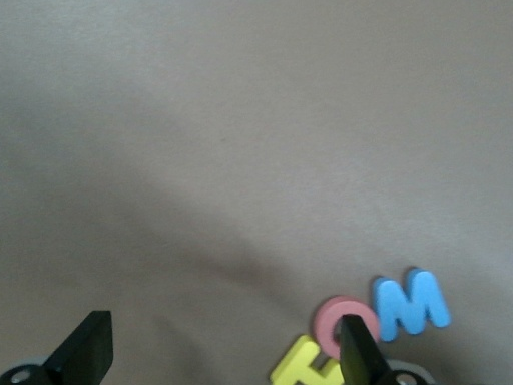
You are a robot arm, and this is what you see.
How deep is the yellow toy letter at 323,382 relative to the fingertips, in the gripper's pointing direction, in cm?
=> 3.1 cm
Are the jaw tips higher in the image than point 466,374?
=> Yes
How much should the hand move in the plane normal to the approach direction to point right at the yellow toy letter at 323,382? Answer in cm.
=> Right: 4.7 cm / down: 4.1 cm
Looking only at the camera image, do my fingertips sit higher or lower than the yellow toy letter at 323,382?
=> Higher
